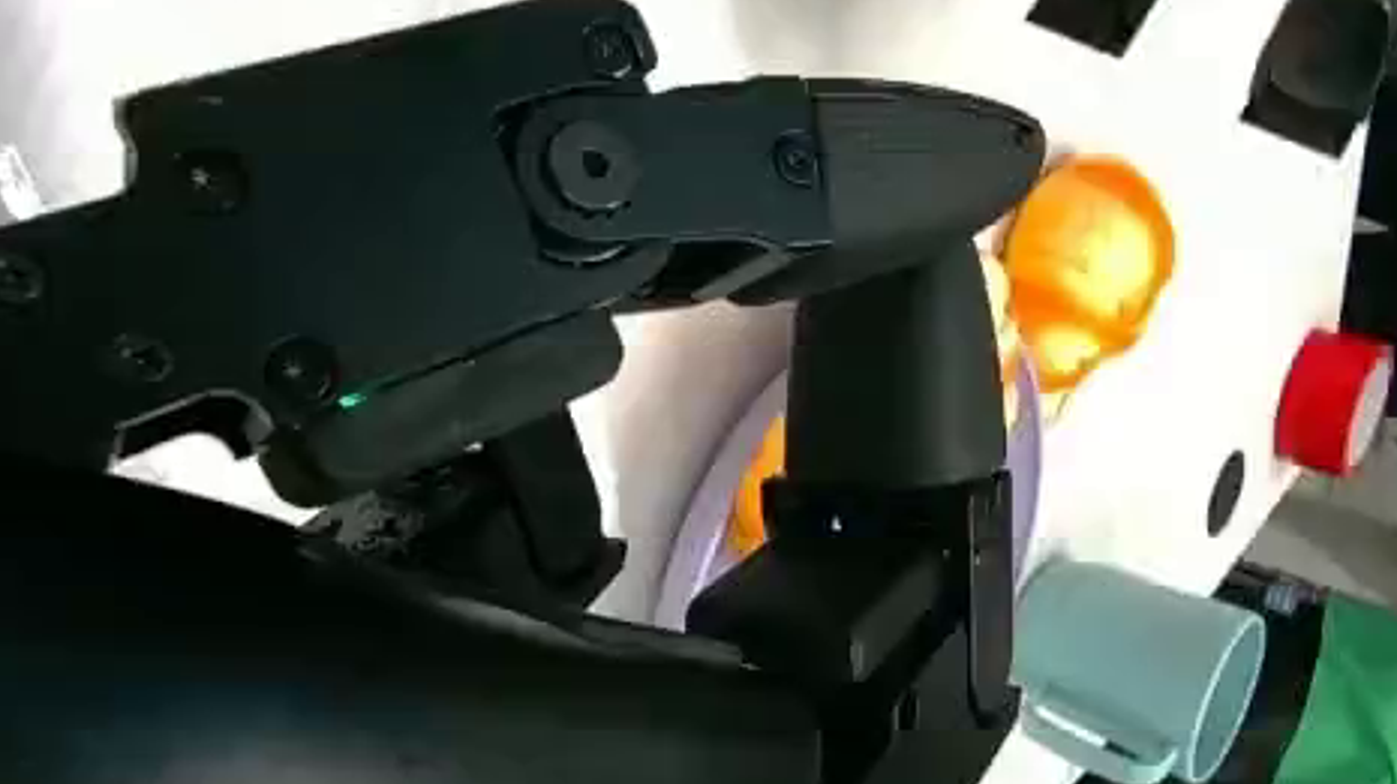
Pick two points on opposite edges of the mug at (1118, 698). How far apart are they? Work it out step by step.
Actual size ≈ 8.8 cm
Endpoints: (1095, 774), (1155, 585)
Size in pixels = √((1155 - 1095)² + (774 - 585)²) = 198 px
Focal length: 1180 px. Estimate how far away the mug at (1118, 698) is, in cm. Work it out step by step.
Distance = focal length · actual size / size in pixels = 1180 · 8.8 / 198 = 52.4 cm
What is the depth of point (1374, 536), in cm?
227.4
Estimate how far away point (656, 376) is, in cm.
30.8
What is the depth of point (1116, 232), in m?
0.43
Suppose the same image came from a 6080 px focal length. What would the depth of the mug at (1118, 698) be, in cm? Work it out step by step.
Distance = focal length · actual size / size in pixels = 6080 · 8.8 / 198 = 270.2 cm
